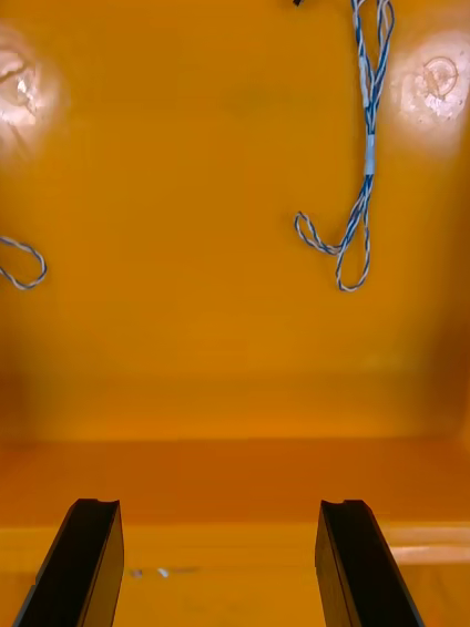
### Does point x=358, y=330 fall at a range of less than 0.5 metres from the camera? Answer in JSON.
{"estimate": true}

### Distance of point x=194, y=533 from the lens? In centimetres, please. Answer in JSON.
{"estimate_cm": 23.1}

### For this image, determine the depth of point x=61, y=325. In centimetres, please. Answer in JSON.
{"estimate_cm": 25.2}

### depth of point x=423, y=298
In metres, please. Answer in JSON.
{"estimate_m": 0.256}

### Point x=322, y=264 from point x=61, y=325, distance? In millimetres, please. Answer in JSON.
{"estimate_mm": 154}

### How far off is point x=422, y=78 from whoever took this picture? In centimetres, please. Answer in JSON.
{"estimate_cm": 21.4}

